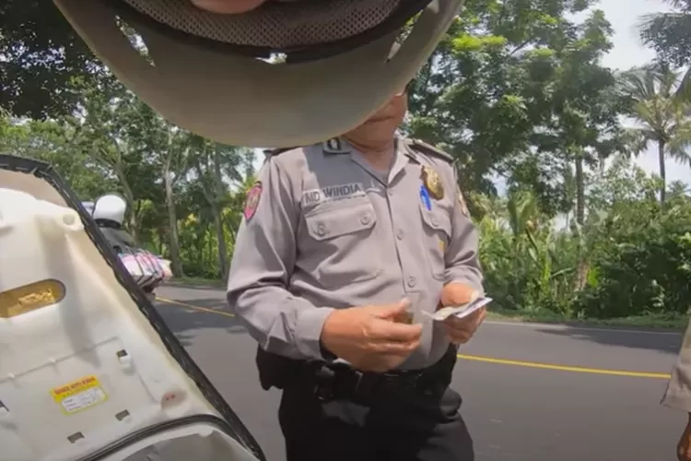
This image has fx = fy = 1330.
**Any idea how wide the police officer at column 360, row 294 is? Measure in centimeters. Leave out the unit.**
46.7

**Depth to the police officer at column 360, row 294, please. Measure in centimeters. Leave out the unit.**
246.4

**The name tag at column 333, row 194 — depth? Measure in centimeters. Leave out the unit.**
250.2

